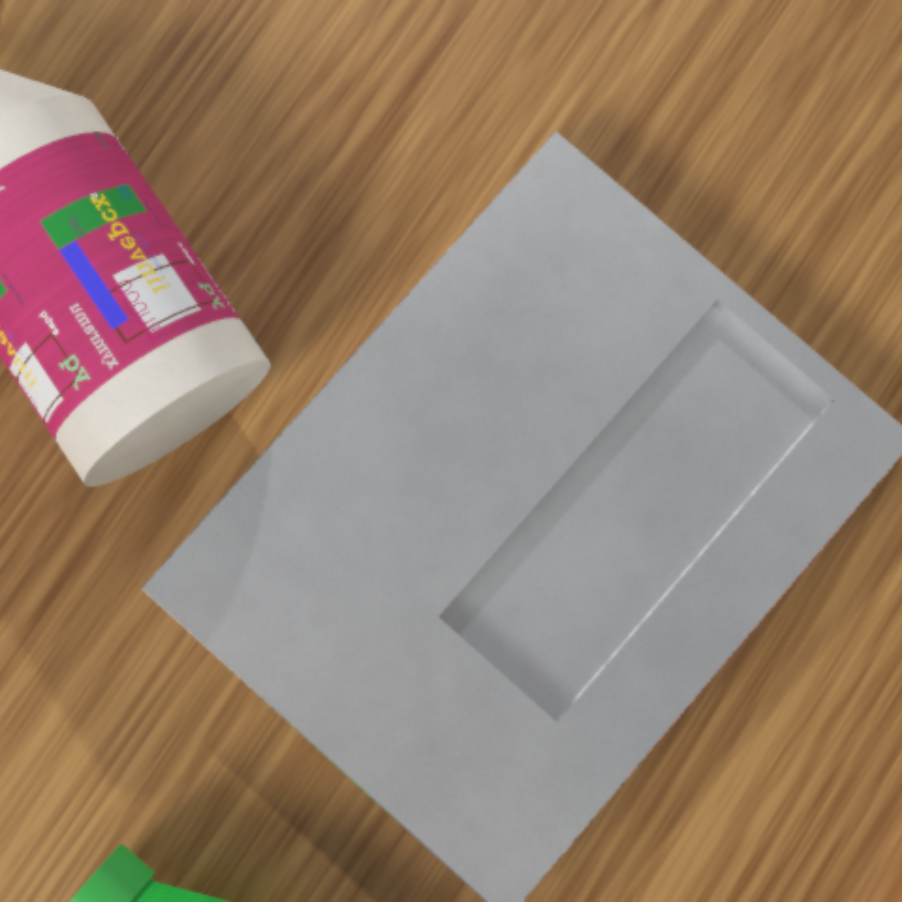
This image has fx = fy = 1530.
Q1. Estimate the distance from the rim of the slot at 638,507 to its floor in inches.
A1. about 0.3 in

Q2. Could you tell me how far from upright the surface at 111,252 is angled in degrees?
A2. about 68 degrees

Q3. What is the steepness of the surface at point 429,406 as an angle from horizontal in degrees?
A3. about 0 degrees

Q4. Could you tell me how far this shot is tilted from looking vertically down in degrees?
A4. about 8 degrees

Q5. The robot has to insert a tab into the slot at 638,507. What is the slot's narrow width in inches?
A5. about 1.9 in

